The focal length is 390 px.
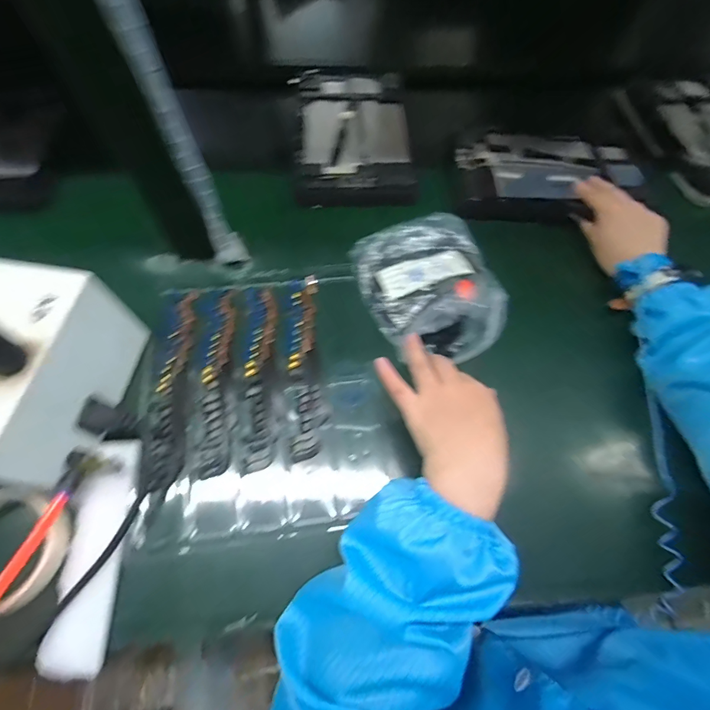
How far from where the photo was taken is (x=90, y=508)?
1.081 feet

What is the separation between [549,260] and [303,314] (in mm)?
316

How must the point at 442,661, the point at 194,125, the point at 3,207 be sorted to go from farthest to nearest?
the point at 194,125 > the point at 3,207 > the point at 442,661

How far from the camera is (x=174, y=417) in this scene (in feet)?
1.207

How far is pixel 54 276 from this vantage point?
318 mm

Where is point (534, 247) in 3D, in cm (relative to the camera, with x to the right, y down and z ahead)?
(23.1, -13.8, 49.7)

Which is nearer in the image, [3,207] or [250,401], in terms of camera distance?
[250,401]

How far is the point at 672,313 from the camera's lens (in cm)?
36.2

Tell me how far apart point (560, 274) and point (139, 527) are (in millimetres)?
515

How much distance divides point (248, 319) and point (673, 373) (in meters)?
0.411

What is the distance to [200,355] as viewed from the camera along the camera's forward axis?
0.393m

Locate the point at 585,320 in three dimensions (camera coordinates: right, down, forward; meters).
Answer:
(0.284, -0.043, 0.474)

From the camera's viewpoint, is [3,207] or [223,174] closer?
[3,207]

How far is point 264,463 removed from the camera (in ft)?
1.160

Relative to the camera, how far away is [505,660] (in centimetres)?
34.1

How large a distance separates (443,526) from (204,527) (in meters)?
0.196

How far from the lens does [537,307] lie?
517mm

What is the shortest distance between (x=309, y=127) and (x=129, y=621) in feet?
1.854

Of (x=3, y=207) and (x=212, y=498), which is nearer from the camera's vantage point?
(x=212, y=498)

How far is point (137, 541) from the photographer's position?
0.326m

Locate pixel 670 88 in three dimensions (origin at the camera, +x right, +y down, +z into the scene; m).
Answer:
(0.496, -0.418, 0.593)

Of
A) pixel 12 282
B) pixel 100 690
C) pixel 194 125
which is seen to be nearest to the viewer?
pixel 12 282

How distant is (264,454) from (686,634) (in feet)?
1.113
